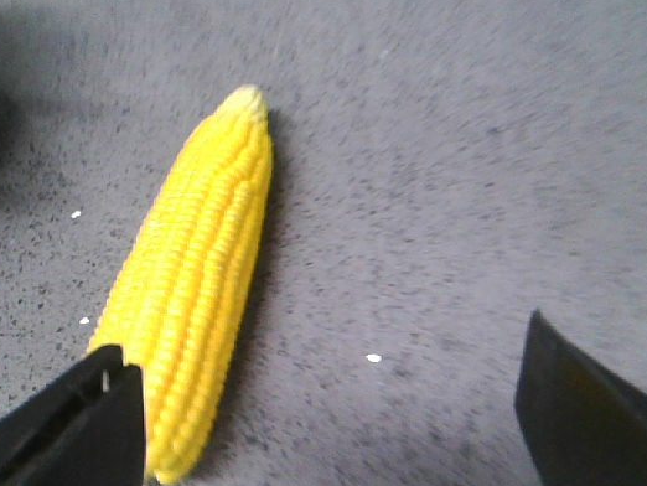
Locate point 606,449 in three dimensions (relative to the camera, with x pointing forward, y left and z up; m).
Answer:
(0.086, -0.039, -0.028)

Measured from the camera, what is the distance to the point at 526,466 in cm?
22.9

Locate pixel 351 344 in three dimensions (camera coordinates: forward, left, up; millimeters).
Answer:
(257, -12, -42)

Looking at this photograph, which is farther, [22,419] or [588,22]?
[588,22]

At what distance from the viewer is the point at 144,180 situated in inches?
12.21

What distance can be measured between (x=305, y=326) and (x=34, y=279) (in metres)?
0.129

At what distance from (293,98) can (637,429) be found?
278 millimetres

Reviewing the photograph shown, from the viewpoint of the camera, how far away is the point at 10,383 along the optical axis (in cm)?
25.8

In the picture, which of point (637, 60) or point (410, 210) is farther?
point (637, 60)

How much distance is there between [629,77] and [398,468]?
0.235m

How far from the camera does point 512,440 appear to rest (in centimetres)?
23.4

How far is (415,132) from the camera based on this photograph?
0.314 metres

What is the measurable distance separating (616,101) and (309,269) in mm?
182

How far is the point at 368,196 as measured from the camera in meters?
0.295

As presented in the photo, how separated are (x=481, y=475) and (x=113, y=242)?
19.0 centimetres

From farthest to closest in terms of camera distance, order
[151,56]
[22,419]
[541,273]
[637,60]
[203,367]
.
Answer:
[151,56] > [637,60] > [541,273] > [203,367] > [22,419]

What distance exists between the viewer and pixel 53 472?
84 mm

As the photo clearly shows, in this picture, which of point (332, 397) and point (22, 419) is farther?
point (332, 397)

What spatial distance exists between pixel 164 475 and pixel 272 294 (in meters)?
0.088

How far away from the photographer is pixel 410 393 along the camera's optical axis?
245 millimetres

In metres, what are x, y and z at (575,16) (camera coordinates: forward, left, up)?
(0.350, -0.145, 0.130)

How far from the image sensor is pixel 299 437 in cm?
24.0

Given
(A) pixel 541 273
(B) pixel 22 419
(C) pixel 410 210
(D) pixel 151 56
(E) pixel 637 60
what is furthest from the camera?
(D) pixel 151 56
